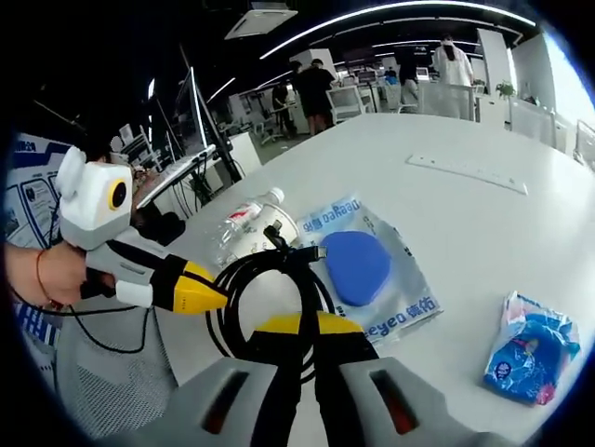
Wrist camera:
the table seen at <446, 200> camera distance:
10 in
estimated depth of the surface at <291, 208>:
15 in
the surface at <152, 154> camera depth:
129 in
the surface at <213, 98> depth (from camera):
160 in
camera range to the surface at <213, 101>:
162 in
